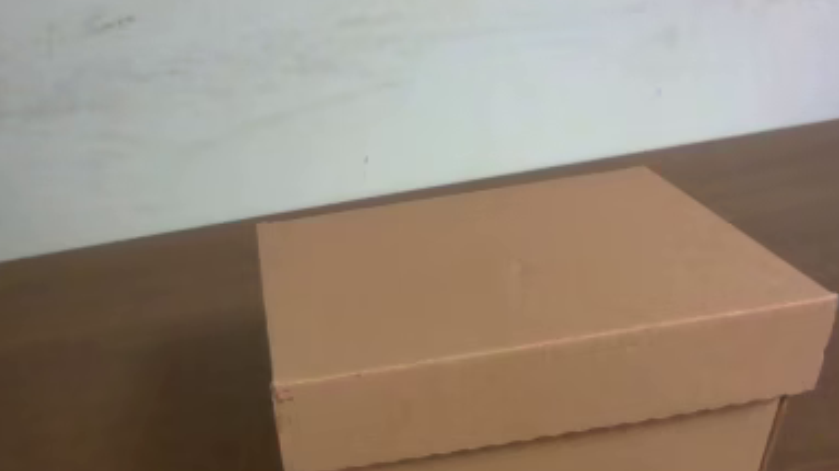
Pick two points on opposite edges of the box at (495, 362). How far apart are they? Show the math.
Real size ≈ 19.5 cm
Edges: (272, 398), (833, 310)
Size in the image = √((833 − 272)² + (398 − 310)²) = 568 px
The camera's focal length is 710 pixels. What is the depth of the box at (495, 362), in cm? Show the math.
Distance = focal length × real size ÷ size in the image = 710 × 19.5 ÷ 568 = 24.4 cm
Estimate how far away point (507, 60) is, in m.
0.58
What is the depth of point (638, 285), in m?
0.26
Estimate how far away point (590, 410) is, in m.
0.26
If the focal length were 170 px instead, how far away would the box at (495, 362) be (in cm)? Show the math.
Distance = focal length × real size ÷ size in the image = 170 × 19.5 ÷ 568 = 5.8 cm
